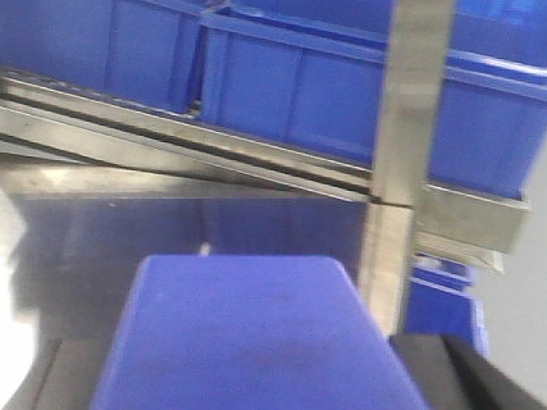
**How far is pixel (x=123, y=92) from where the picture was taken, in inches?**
The depth is 37.7 in.

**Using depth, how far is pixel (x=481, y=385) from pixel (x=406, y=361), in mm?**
Looks like 12 mm.

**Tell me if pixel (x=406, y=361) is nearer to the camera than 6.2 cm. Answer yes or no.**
no

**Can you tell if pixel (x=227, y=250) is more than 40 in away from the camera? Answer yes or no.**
no

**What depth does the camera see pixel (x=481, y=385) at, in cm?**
Close to 9.7 cm.

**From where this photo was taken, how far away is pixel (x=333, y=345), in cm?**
About 9.2 cm.

